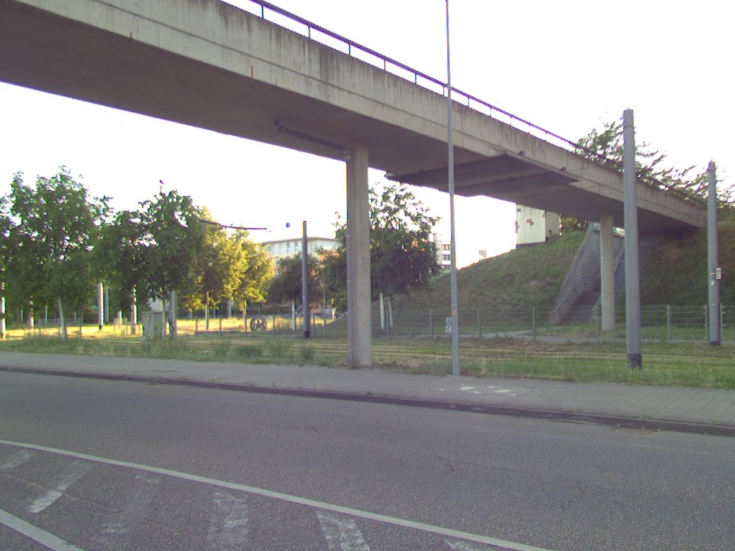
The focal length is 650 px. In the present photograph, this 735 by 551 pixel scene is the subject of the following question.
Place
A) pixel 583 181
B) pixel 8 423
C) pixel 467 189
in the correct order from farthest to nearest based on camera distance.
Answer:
1. pixel 583 181
2. pixel 467 189
3. pixel 8 423

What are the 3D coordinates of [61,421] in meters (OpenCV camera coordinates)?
(-4.42, 2.06, 9.28)

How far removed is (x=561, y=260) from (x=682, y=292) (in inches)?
367

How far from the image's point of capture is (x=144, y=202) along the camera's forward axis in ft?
77.8

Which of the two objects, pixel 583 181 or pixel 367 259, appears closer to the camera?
pixel 367 259

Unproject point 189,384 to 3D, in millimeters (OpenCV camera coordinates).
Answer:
(-3972, 2382, 14402)

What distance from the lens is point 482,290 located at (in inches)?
1694

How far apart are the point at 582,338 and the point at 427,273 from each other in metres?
9.65

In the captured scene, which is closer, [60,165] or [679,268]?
[60,165]

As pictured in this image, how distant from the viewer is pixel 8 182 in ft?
94.9

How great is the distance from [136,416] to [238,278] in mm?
46922

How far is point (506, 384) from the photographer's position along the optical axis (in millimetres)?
12658

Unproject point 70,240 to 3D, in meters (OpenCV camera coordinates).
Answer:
(-12.95, -1.45, 28.39)

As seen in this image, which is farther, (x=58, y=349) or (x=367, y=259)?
(x=58, y=349)

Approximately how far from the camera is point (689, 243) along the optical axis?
3742 centimetres

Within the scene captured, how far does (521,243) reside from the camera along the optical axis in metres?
47.3

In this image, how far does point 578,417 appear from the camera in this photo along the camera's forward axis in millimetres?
9287

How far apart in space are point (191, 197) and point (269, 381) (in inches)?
467

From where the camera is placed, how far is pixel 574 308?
3969 cm

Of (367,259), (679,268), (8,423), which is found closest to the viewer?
(8,423)

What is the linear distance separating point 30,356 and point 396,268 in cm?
1744

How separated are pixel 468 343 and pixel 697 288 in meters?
14.2

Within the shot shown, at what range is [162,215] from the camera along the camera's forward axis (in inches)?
955
